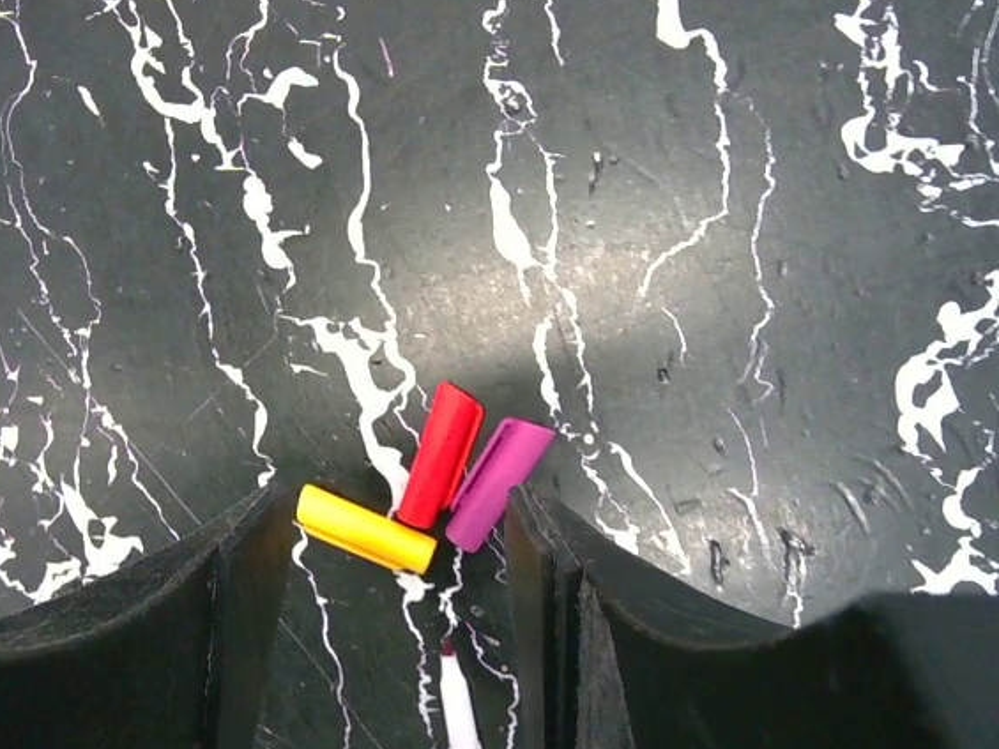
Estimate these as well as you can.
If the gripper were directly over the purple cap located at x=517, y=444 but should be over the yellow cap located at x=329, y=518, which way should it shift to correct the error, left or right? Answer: left
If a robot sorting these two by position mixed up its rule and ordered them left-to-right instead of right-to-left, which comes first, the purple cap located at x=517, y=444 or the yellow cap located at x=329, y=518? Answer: the yellow cap
